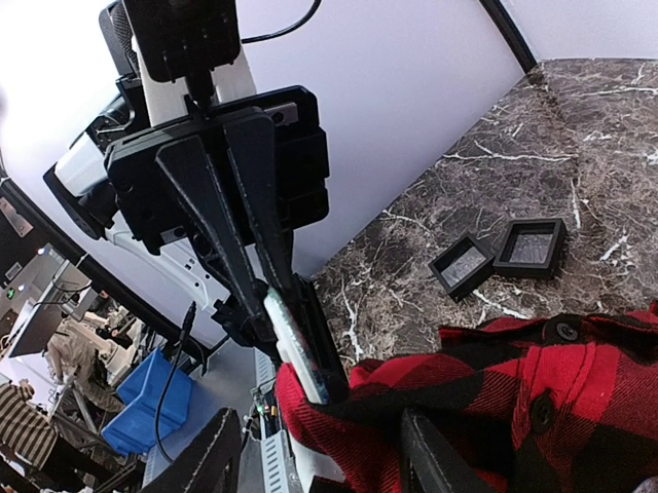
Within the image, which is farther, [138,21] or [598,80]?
[598,80]

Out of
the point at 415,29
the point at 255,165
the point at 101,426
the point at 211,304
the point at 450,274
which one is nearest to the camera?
the point at 255,165

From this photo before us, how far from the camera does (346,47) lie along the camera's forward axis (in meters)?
0.581

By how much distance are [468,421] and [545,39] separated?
79.2 centimetres

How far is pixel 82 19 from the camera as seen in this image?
0.459m

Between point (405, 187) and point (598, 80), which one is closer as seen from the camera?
point (598, 80)

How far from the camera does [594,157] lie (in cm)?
34.4

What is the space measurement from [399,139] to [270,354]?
0.462m

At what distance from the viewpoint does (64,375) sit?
2.546 m

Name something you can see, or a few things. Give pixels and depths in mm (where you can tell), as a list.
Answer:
- garment (535, 411)
- brooch (298, 349): 87 mm

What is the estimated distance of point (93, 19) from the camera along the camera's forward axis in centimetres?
46.5

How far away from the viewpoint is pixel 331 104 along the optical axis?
24.09 inches

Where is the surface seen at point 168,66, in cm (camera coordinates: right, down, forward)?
(-5.2, -6.2, 10.2)

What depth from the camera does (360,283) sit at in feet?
1.795

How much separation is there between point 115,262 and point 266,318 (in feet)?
2.270

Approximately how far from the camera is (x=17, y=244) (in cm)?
62.8

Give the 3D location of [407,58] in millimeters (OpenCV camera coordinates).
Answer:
(172, -369, 605)

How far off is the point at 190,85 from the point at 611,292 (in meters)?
0.352
